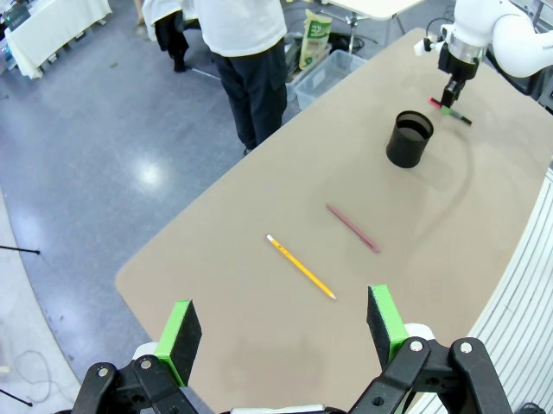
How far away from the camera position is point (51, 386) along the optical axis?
4.270 feet

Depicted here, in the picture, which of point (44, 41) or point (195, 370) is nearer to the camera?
point (195, 370)

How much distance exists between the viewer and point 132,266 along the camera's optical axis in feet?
2.02

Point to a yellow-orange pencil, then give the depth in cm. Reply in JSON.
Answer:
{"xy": [301, 266], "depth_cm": 58.1}

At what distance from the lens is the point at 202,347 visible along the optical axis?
534 millimetres

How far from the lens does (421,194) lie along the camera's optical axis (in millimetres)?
627

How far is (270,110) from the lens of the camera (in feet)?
4.24

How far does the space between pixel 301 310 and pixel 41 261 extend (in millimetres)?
1998

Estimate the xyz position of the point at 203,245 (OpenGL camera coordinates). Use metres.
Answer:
(-0.153, -0.065, -0.621)

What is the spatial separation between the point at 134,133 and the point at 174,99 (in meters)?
0.39

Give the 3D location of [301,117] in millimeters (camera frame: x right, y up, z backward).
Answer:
(54, 233, -738)

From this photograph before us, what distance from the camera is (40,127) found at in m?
2.25

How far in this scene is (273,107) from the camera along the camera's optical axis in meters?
1.28

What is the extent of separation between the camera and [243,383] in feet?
1.64

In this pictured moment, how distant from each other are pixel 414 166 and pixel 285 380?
0.52 metres

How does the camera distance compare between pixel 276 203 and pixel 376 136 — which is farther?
pixel 376 136

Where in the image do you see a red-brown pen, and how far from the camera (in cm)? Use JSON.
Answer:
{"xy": [352, 228], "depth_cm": 60.8}

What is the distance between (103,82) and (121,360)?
91.85 inches

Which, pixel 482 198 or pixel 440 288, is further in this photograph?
pixel 482 198
